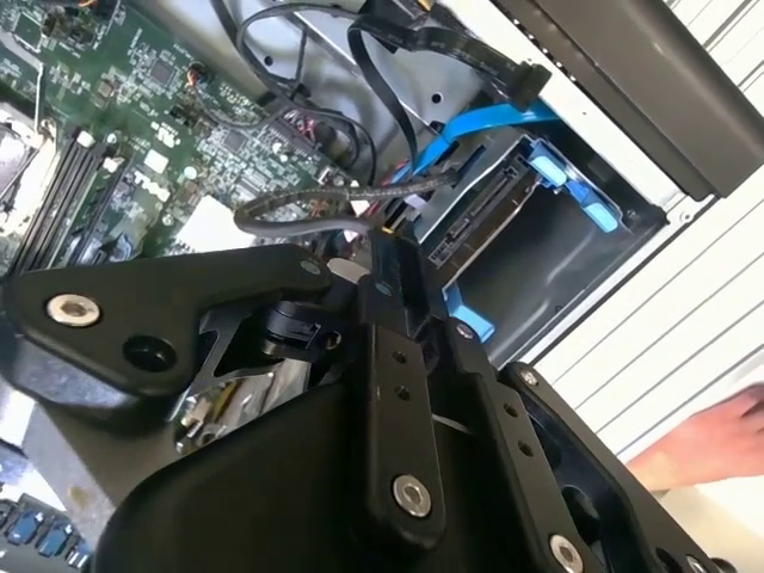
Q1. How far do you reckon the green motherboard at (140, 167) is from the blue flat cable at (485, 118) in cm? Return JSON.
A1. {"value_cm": 25.7}

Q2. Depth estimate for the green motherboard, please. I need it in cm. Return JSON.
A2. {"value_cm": 32.8}

